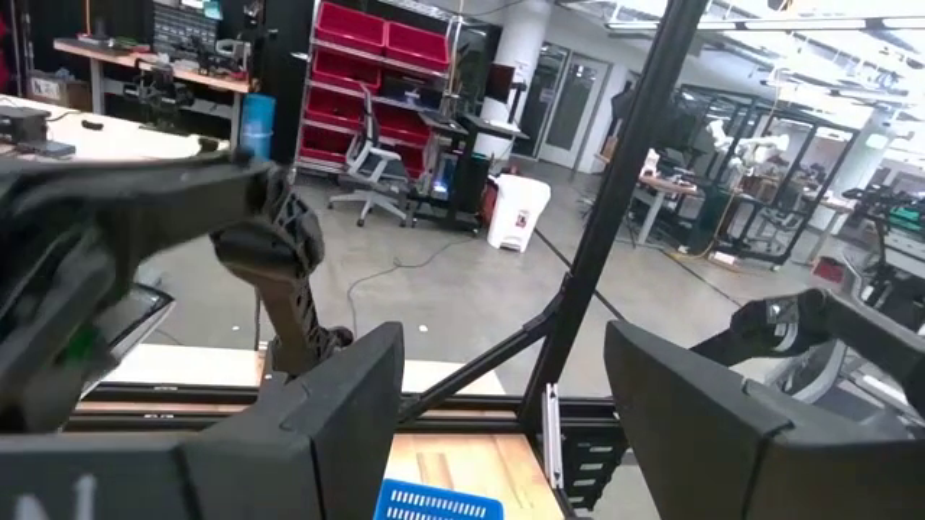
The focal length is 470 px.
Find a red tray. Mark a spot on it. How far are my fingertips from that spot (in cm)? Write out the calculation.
Where the fingertips would meet: at (509, 345), depth: about 11.0 cm
Red tray: at (415, 45), depth: about 392.3 cm
Ahead = object depth - fingertip depth = 392.3 - 11.0 = 381.3 cm
Right of the fingertips: about -43.8 cm
Down from the fingertips: about -186.1 cm
Total distance = sqrt(ahead^2 + right^2 + down^2) = sqrt(381.3^2 + (-43.8)^2 + (-186.1)^2) = 426.5 cm
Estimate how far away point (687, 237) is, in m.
5.210
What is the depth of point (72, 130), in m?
1.724
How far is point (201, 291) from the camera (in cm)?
239.4
